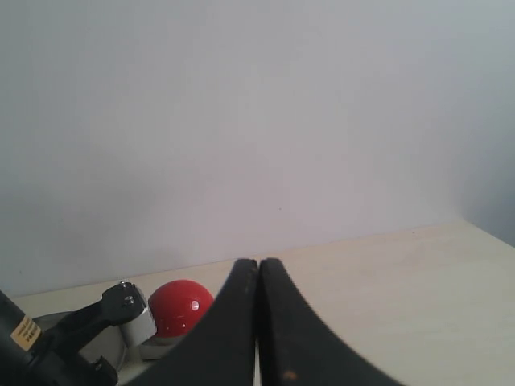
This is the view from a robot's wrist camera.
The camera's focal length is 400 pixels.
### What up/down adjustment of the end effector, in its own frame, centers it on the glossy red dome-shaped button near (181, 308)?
23.9 cm down

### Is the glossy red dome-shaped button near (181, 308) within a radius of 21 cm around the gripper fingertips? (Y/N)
N

